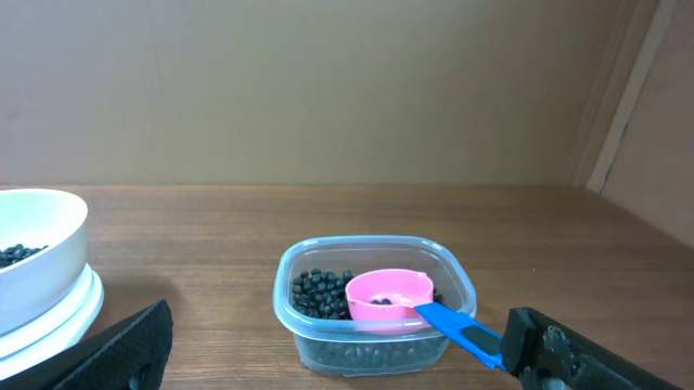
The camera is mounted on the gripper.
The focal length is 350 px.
What is the depth value of the bowl at (38,255)? In millimeters, please.
253 mm.
Report the depth value at the surface at (448,135). In millimeters, please.
621 mm.
Checking: how far is the bowl at (38,255) from the surface at (334,95)? In millimeters, please.
434 mm.
For this image, is the surface at (141,182) less than 400 mm away from the camera? Write 1 for yes and 0 for no.
0
Can you tell how far the surface at (397,93) is from the camera? In millimeters, please.
581 mm.
